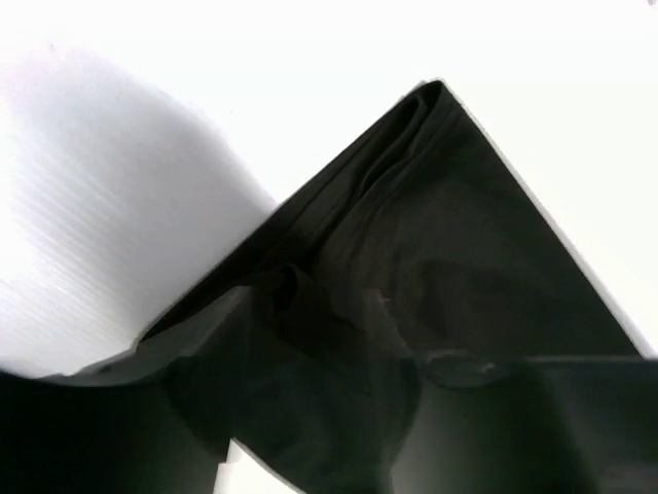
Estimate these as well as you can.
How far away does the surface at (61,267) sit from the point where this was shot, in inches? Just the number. 6.9
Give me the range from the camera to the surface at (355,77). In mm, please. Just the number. 180
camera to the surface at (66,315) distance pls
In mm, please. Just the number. 183
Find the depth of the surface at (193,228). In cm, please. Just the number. 18.4
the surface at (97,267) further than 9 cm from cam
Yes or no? Yes.
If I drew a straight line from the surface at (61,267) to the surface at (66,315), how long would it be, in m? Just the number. 0.023
